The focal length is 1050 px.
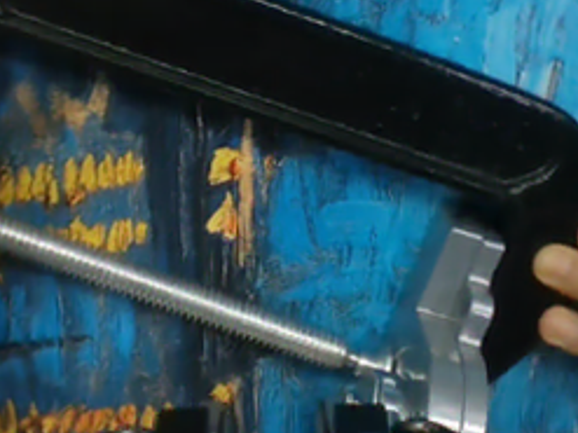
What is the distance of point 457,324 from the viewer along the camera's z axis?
40.3cm

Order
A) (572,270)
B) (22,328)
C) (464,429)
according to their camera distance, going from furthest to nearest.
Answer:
1. (22,328)
2. (572,270)
3. (464,429)

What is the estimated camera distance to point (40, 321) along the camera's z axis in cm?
44.2

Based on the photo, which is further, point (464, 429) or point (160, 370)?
point (160, 370)

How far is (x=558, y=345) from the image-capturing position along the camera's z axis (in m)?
0.423

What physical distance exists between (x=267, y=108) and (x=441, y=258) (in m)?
0.089

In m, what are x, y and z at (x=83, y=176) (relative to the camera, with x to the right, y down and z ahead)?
(-0.081, -0.016, 0.417)

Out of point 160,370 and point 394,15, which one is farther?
point 160,370

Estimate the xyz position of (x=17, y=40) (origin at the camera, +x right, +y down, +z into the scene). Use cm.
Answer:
(-10.2, -6.6, 39.2)

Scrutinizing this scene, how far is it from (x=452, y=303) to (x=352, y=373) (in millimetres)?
68

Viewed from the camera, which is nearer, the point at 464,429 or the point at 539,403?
the point at 464,429

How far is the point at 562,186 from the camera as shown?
1.341 ft

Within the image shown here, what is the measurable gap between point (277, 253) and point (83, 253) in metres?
0.078

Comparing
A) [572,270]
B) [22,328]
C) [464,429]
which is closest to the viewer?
[464,429]

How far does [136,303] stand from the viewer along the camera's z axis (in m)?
0.440

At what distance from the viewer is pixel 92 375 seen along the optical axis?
45.3 centimetres

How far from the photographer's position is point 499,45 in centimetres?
40.3

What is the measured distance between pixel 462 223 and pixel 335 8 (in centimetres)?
9.6

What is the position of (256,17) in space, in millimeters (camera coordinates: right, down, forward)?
(-12, -73, 382)

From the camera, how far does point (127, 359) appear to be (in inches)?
17.72

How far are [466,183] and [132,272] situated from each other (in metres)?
0.135

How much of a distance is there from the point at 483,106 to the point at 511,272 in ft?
0.228

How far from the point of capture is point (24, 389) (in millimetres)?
454
